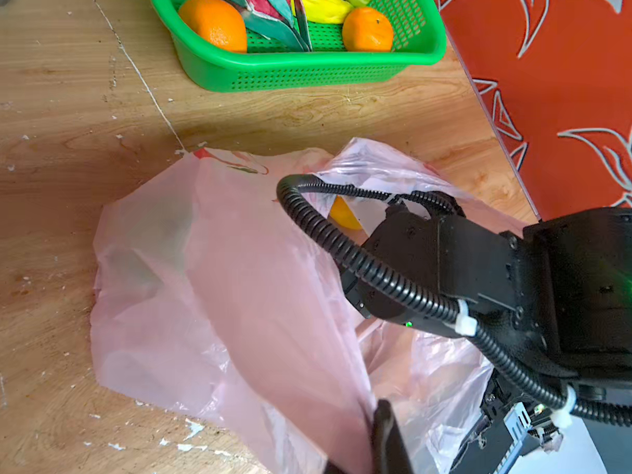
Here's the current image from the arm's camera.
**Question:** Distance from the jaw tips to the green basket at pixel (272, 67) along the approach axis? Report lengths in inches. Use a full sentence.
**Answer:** For the fingertips to be even with the green basket at pixel (272, 67), the arm must advance 11.9 inches.

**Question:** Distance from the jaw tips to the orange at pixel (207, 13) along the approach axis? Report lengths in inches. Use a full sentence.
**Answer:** For the fingertips to be even with the orange at pixel (207, 13), the arm must advance 13.0 inches.

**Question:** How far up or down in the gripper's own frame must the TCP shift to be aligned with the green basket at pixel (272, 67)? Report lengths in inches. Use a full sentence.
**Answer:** The gripper's vertical error to the green basket at pixel (272, 67), expressed in its own frame, is 2.3 inches up.

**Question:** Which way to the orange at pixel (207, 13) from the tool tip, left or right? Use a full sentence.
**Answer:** The orange at pixel (207, 13) is positioned to the gripper's left.

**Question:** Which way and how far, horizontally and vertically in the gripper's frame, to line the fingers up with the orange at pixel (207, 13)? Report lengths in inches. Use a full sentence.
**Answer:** Aligning the claw with the orange at pixel (207, 13) in the gripper's own frame takes 6.0 inches left and 4.1 inches up.

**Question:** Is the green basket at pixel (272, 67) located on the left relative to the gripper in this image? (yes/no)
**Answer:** Yes

